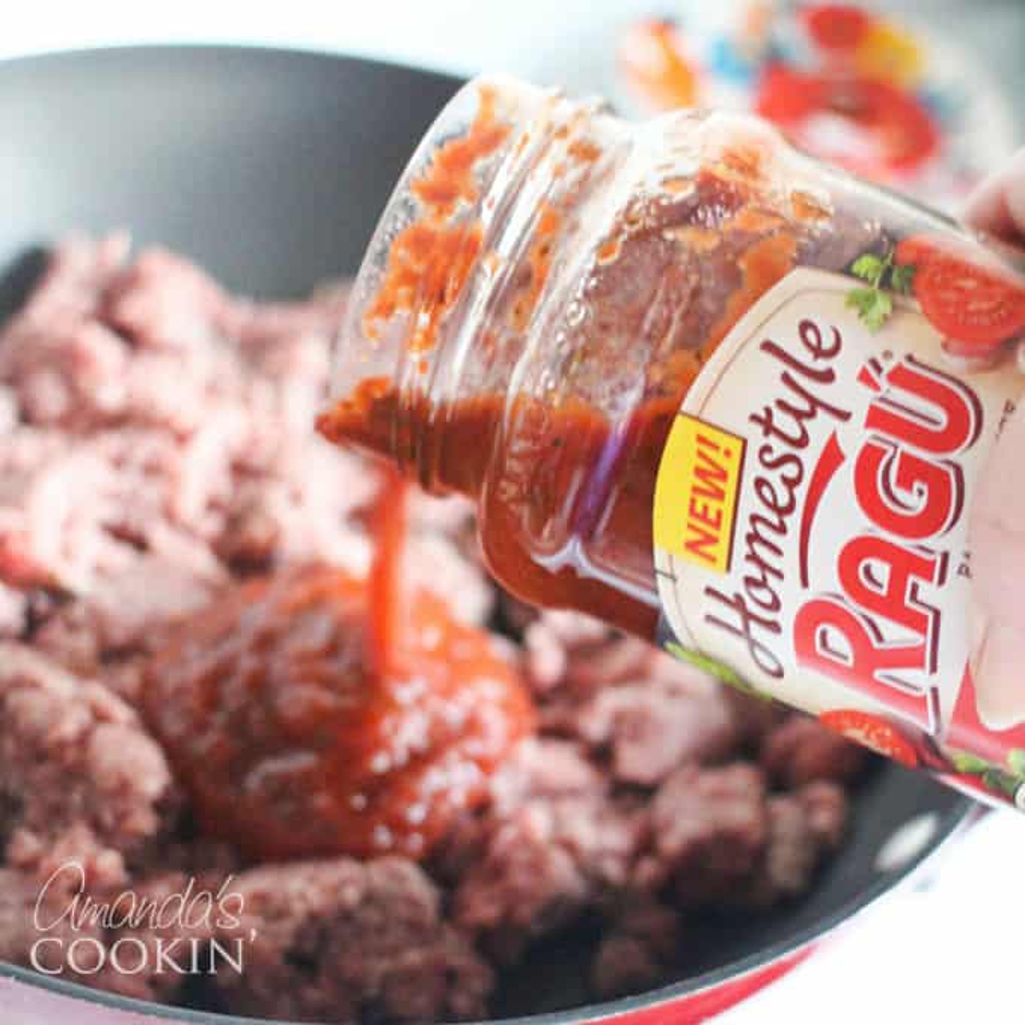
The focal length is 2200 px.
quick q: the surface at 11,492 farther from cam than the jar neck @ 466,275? Yes.
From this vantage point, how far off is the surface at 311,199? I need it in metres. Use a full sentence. Looking through the camera, the surface at 311,199 is about 0.504 metres away.
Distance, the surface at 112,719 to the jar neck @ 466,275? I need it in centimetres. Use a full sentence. The distance from the surface at 112,719 to the jar neck @ 466,275 is 11.4 centimetres.
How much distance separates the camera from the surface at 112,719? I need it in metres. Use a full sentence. The estimated depth of the surface at 112,719 from the camera is 0.418 metres.
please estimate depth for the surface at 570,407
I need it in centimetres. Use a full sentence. From the viewpoint of this photo, the surface at 570,407 is 36.6 centimetres away.
